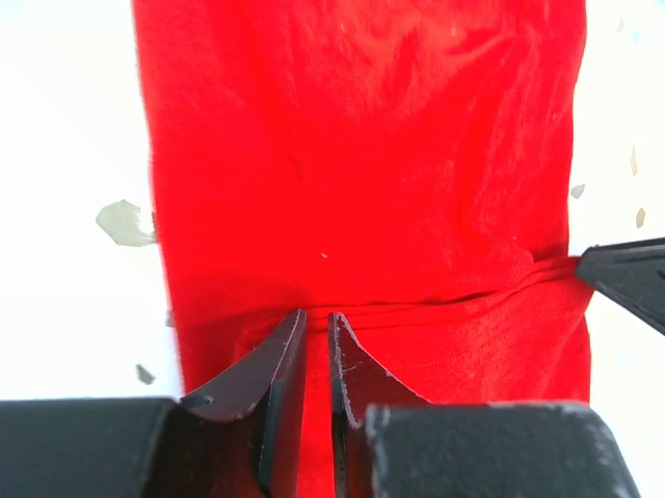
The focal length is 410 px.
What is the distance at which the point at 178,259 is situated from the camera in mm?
143

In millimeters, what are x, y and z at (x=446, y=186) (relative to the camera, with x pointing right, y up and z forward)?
(53, 33, 199)

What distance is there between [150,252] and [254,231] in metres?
0.04

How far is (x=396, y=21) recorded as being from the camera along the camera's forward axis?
179 mm

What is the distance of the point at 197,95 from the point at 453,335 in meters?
0.15

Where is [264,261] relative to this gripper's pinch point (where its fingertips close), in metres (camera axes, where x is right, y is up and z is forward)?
(-0.020, 0.021, 0.006)

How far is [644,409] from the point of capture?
1.115ft

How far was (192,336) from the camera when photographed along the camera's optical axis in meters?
0.15

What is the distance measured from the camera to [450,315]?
195mm

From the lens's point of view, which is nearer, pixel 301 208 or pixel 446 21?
pixel 301 208

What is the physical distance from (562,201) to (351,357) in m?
0.20

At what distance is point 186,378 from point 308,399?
5.3 cm

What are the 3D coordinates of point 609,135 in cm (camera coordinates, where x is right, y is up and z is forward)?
(19.3, 8.4, 28.6)

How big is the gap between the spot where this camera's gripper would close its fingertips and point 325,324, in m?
0.02

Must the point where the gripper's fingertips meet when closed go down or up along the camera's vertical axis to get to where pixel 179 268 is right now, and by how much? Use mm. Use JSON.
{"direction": "up", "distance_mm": 19}

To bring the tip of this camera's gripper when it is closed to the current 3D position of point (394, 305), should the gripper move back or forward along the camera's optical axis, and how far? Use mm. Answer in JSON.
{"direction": "forward", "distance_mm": 34}

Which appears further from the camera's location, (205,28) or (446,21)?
(446,21)

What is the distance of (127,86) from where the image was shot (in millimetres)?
134

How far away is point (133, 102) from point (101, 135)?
0.02 m

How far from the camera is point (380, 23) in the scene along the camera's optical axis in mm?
174

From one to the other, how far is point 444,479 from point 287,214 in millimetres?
134

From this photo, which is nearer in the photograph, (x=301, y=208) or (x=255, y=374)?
(x=255, y=374)

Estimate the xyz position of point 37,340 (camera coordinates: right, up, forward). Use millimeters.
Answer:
(-94, -28, 125)

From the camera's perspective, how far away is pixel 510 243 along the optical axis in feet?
0.72

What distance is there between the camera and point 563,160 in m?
0.24

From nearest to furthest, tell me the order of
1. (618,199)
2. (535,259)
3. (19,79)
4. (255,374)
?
(255,374) → (19,79) → (535,259) → (618,199)

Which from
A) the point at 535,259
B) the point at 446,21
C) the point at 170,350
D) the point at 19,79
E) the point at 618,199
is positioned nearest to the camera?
the point at 19,79
